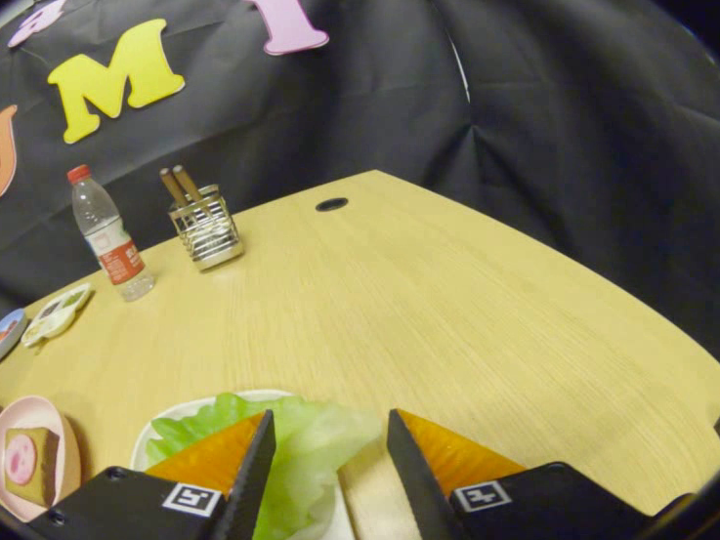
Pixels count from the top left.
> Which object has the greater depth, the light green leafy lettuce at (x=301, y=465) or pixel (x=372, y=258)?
pixel (x=372, y=258)
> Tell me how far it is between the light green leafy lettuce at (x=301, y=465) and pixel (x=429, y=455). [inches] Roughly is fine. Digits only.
3
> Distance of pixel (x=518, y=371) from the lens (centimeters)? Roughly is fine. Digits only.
16
